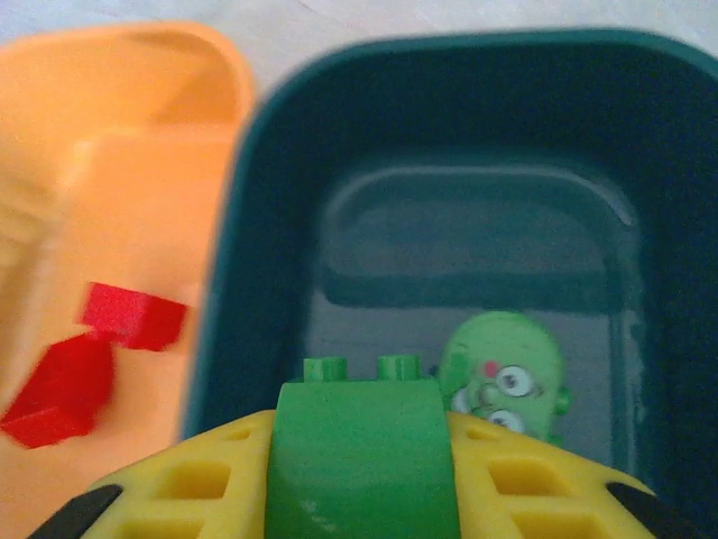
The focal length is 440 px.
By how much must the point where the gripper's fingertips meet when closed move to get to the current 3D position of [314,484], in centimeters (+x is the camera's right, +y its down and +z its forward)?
(-0.8, -0.1, -2.3)

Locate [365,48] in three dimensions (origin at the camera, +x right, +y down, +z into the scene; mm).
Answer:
(4, -76, 149)

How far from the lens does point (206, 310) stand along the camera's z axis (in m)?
0.14

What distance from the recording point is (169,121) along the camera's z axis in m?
0.24

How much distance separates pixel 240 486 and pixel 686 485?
0.504 feet

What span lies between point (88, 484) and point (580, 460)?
22.1cm

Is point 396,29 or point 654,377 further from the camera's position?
point 396,29

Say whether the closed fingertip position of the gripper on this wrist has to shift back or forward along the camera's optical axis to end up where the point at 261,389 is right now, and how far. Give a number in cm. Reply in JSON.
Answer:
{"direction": "forward", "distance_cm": 7.5}

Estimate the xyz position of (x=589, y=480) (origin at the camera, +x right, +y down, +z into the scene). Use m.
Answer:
(0.034, 0.030, 0.063)

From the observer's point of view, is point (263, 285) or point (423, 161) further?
point (423, 161)

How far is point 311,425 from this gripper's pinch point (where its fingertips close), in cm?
2.2

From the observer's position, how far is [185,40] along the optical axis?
7.14 inches

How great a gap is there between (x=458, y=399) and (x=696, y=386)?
0.08 m

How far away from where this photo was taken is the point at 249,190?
0.15 m

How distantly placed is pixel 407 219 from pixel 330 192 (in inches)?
1.49

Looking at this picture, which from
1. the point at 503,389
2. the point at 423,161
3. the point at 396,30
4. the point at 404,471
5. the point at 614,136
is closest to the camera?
the point at 404,471

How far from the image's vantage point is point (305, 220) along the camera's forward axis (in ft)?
0.65

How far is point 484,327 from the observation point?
0.15m

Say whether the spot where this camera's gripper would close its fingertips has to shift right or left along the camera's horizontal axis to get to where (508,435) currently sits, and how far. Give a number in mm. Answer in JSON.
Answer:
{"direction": "right", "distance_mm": 26}

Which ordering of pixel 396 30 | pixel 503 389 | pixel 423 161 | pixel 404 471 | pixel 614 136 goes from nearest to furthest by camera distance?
1. pixel 404 471
2. pixel 503 389
3. pixel 614 136
4. pixel 423 161
5. pixel 396 30

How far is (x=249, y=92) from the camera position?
0.16 meters

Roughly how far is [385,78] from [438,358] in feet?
0.36

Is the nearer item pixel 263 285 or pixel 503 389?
pixel 503 389

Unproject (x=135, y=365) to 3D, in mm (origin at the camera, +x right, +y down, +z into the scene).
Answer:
(-107, 46, 214)

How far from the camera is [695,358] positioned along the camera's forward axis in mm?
144

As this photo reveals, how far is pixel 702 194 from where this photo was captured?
0.466 ft

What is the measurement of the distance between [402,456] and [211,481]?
31mm
